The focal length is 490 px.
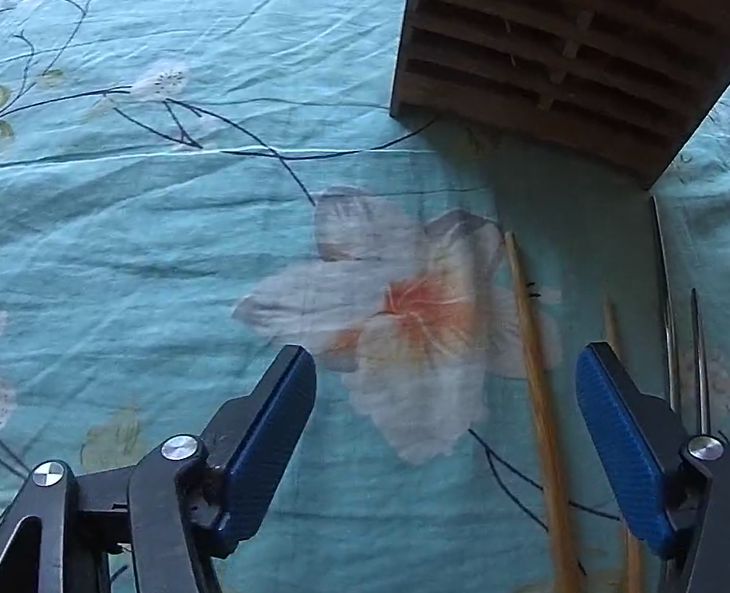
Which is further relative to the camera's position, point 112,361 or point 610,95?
point 610,95

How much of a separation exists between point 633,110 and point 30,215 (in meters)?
0.268

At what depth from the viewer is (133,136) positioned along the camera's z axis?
200mm

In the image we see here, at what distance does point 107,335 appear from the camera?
0.159m

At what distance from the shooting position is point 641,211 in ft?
0.680

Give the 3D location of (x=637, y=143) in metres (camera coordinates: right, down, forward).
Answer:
(0.126, -0.069, 0.195)

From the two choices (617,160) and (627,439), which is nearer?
(627,439)

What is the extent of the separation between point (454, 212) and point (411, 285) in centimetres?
3.9

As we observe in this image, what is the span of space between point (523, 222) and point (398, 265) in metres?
0.059

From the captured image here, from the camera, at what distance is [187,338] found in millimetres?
163

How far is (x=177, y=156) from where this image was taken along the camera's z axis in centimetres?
19.7

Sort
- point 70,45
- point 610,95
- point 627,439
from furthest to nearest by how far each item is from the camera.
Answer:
point 70,45 → point 610,95 → point 627,439

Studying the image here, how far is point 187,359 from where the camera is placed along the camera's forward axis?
15.9cm

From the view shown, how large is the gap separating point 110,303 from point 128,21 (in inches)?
7.40

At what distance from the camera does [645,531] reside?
68mm

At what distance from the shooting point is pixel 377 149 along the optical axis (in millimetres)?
210

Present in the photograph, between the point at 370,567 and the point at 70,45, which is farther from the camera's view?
the point at 70,45

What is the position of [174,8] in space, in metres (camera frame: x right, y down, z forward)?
(-0.124, -0.168, 0.248)

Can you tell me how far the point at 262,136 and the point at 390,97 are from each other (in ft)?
0.221

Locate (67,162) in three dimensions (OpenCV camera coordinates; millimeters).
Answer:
(-138, -54, 189)

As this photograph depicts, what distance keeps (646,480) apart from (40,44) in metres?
0.346

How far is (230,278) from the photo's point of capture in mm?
175

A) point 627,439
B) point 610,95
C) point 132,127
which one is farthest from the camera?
point 132,127
